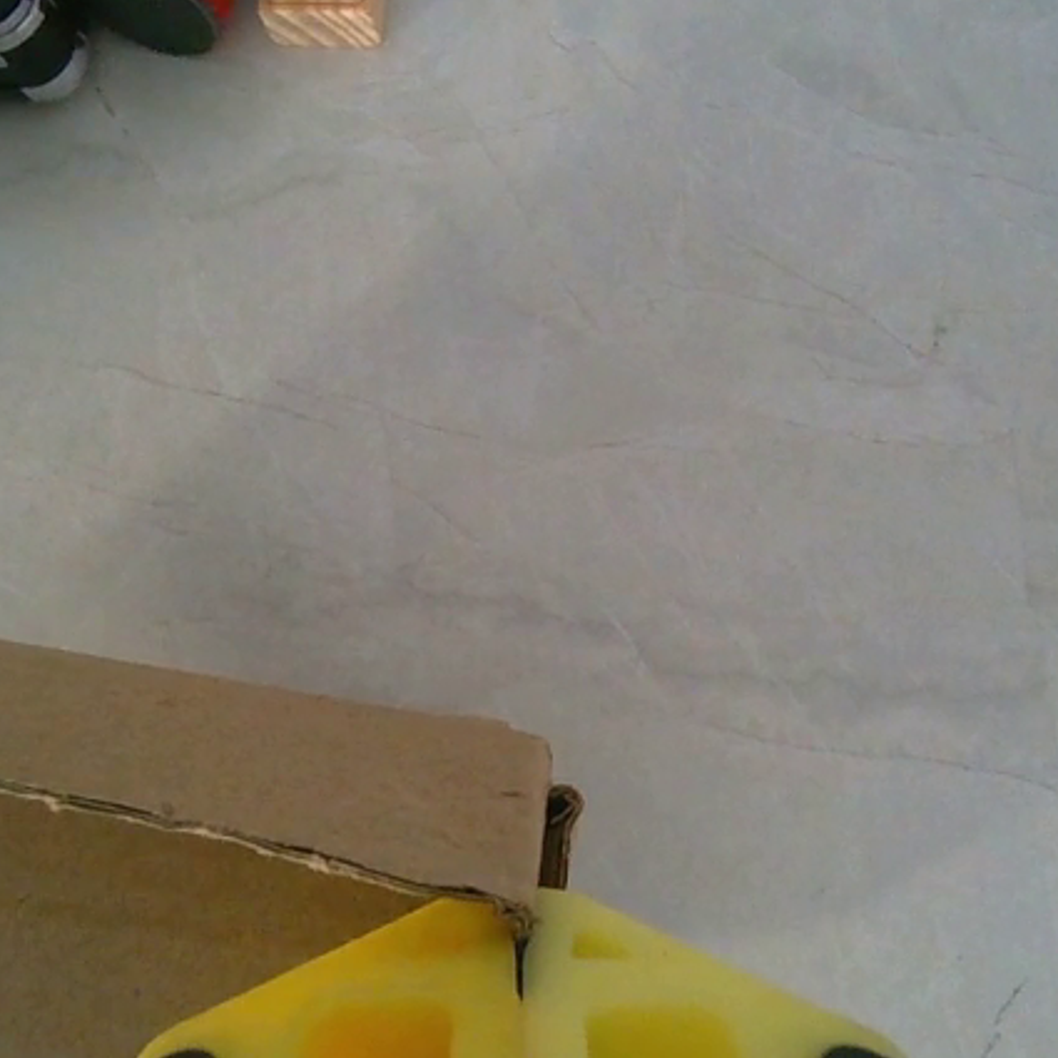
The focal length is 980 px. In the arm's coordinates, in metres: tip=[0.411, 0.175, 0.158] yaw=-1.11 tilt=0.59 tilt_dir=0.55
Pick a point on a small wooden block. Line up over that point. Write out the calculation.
Small wooden block: at (299, 26)
Going straight down, the gripper lands at: (550, 804)
Offset right in the image ~ -0.060 m
Offset up in the image ~ 0.197 m
Image right, in the arm's axes = (cos(yaw), sin(yaw)) = (cos(-1.11), sin(-1.11)) = (0.445, -0.896)
Image up, in the arm's axes = (-sin(yaw), cos(yaw)) = (0.896, 0.445)
Move = offset right * image right + offset up * image up = -0.060 * (0.445, -0.896) + 0.197 * (0.896, 0.445) = (0.150, 0.141) m
Goal = tip + move = (0.411, 0.175) + (0.150, 0.141) = (0.561, 0.316) m
Length of the move = sqrt(0.150**2 + 0.141**2) = 0.206 m
Lined up to begin with (within 0.02 m)? 0.206 >= 0.02, so no
